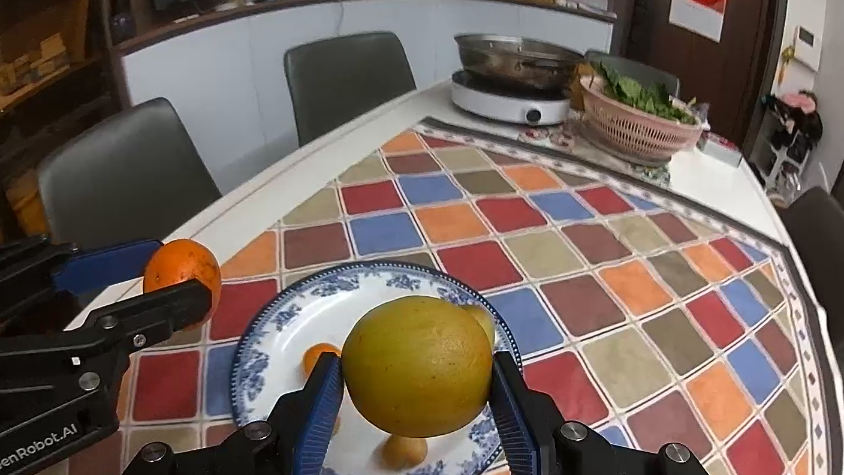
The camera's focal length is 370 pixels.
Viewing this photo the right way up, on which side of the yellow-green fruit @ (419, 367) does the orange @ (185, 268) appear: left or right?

left

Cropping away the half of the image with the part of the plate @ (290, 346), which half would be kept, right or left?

right

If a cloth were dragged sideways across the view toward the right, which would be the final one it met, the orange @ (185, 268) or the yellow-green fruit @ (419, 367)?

the yellow-green fruit

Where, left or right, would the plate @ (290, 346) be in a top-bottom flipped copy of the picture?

left

